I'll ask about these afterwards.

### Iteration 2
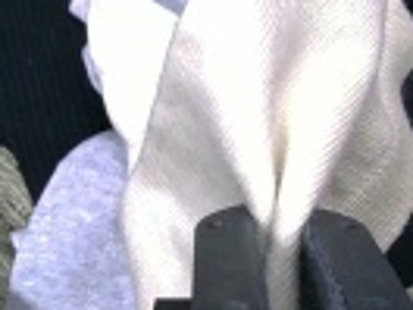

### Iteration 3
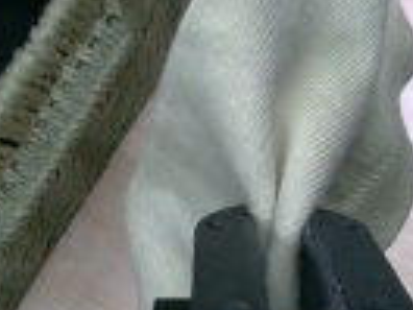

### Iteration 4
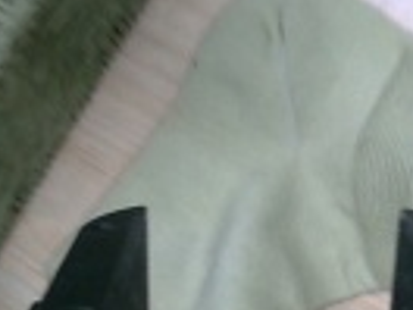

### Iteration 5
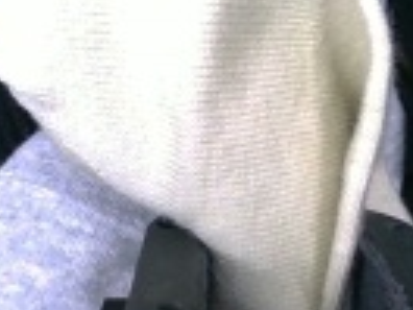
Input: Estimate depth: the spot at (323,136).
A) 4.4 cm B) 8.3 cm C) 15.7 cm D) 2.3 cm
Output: B
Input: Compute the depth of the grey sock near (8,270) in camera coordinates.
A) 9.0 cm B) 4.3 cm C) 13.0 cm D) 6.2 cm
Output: C
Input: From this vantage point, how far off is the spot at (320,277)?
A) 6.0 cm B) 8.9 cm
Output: B
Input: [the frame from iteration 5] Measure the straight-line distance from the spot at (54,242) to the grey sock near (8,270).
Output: 1.2 cm
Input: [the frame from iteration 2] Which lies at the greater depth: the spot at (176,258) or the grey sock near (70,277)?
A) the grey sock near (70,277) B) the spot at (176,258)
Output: A
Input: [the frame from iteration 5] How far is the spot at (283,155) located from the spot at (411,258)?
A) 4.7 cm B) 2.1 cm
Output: B
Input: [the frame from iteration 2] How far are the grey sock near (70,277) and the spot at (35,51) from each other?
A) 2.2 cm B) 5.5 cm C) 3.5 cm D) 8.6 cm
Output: D
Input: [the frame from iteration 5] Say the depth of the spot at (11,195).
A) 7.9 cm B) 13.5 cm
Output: B
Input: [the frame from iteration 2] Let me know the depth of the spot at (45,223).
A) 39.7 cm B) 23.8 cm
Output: B
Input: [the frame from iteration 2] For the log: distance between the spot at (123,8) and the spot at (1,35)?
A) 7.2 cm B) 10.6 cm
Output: A
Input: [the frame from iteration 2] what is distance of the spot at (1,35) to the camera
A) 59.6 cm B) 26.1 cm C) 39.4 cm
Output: B
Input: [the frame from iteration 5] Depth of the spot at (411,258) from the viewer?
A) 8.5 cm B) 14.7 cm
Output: A
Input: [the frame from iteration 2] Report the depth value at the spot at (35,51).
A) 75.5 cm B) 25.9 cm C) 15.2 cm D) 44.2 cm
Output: B
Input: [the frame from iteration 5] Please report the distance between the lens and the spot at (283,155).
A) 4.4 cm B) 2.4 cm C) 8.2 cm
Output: C
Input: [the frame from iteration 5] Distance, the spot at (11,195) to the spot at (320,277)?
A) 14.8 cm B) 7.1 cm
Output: B
